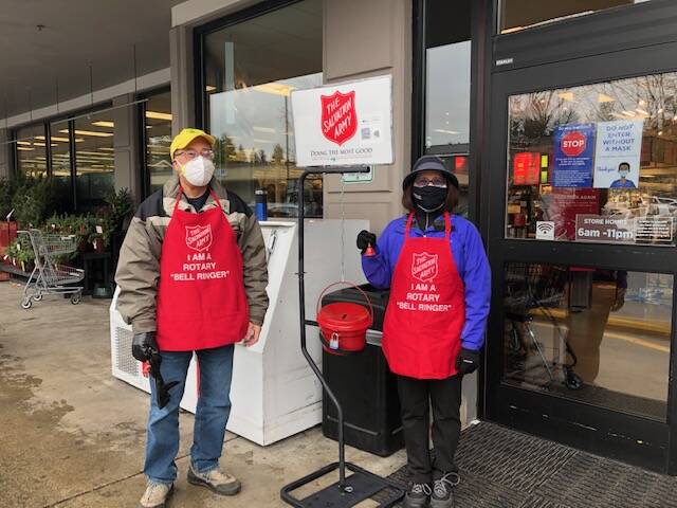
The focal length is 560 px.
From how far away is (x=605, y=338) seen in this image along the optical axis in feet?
11.0

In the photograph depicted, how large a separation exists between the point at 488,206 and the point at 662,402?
1488 millimetres

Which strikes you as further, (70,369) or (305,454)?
(70,369)

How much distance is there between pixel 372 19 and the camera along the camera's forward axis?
410 cm

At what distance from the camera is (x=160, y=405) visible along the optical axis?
2496 mm

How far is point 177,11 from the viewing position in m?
5.94

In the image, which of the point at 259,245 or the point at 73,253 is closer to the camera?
the point at 259,245

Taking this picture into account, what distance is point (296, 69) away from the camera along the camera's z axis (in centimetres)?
519

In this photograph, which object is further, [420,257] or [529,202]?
[529,202]

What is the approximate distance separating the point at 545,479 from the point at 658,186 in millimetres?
1676

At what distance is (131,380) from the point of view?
4.37 metres

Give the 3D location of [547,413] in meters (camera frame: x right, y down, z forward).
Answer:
(1.27, 0.97, 3.38)

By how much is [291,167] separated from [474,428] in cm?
287

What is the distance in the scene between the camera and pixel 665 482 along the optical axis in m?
2.89

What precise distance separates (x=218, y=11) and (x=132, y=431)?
3.99 metres

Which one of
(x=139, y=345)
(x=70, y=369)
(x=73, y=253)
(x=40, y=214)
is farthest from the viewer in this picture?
(x=40, y=214)

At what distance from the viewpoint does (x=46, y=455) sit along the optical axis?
3195mm

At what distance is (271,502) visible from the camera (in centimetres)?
272

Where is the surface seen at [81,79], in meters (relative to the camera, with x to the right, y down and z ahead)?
(-4.44, -3.01, 9.64)

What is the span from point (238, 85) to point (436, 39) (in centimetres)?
255

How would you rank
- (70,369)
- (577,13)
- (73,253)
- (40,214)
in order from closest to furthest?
(577,13) < (70,369) < (73,253) < (40,214)

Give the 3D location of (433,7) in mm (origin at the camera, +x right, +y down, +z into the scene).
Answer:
(669, -1737, 3936)

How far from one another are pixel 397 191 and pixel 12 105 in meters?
11.7
